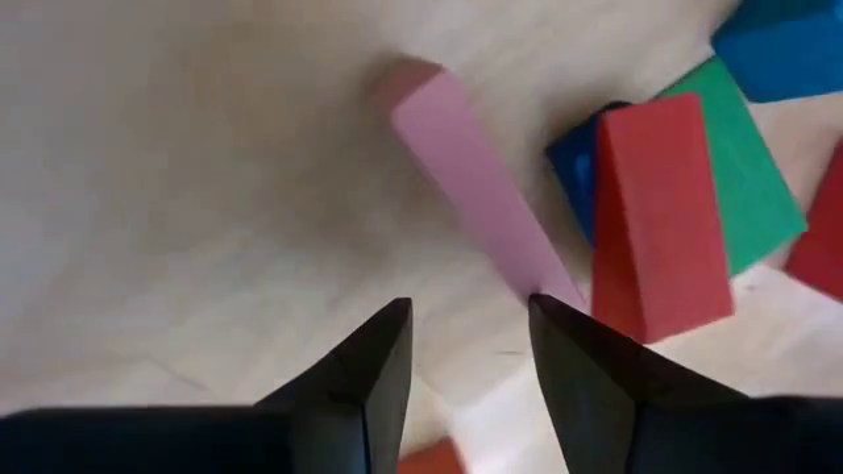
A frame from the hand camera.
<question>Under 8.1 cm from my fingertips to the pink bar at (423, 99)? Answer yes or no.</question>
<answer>Yes.</answer>
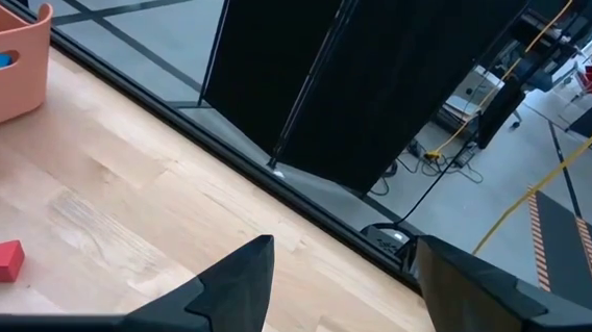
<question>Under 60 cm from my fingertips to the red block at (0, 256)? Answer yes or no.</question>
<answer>Yes.</answer>
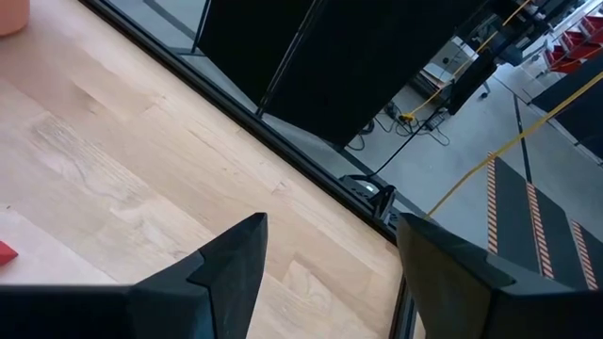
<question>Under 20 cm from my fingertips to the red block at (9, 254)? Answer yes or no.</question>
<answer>No.</answer>
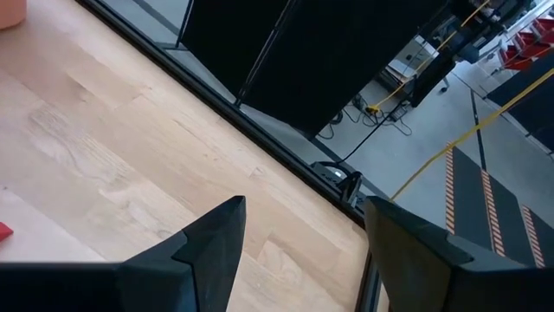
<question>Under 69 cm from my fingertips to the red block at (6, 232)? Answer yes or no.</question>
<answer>Yes.</answer>
